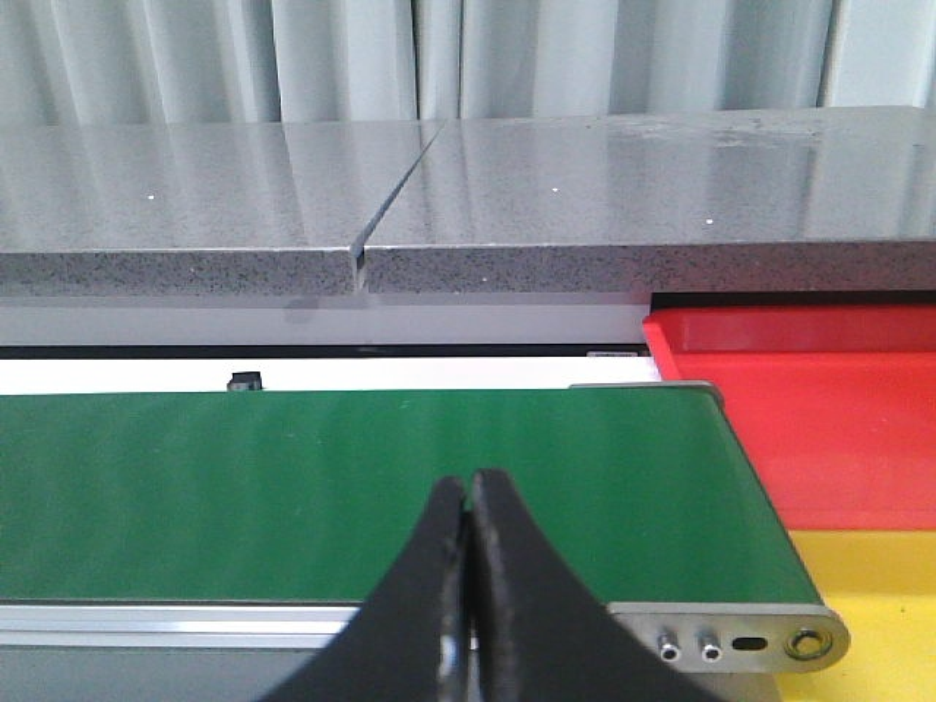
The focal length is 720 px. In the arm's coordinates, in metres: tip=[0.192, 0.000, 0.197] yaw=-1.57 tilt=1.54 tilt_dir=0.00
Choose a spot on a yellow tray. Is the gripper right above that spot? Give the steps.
Yellow tray: at (875, 576)
Where the gripper would land: below the picture
Gap right in the picture ≈ 0.179 m
Gap up in the picture ≈ 0.172 m
Picture right, in the arm's axes = (cos(yaw), sin(yaw)) = (cos(-1.57), sin(-1.57)) = (0.001, -1.000)
Picture up, in the arm's axes = (-sin(yaw), cos(yaw)) = (1.000, 0.001)
Move = gap right * picture right + gap up * picture up = 0.179 * (0.001, -1.000) + 0.172 * (1.000, 0.001) = (0.172, -0.179) m
Goal = tip + move = (0.192, 0.000) + (0.172, -0.179) = (0.364, -0.179) m
Distance to move = sqrt(0.172^2 + (-0.179)^2) = 0.248 m
Lined up (within 0.02 m)? 0.248 >= 0.02, so no
